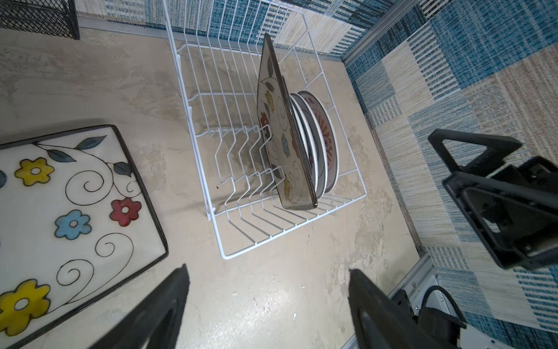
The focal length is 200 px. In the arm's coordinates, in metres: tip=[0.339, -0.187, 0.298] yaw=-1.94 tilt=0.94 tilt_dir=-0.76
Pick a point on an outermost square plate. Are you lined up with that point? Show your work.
Outermost square plate: pixel (82, 238)
Where the gripper would land, going straight down: (187, 261)
Error right in the picture ≈ -0.137 m
Error up in the picture ≈ 0.031 m
Picture right, in the arm's axes = (cos(yaw), sin(yaw)) = (cos(-1.94), sin(-1.94)) = (-0.361, -0.933)
Picture up, in the arm's axes = (-sin(yaw), cos(yaw)) = (0.933, -0.361)
Move = error right × picture right + error up × picture up = -0.137 × (-0.361, -0.933) + 0.031 × (0.933, -0.361) = (0.078, 0.117) m
Target = tip + move = (0.339, -0.187) + (0.078, 0.117) = (0.417, -0.070) m
Length of the move = √(0.078² + 0.117²) = 0.141 m
Lined up (within 0.02 m)? 0.141 ≥ 0.02, so no
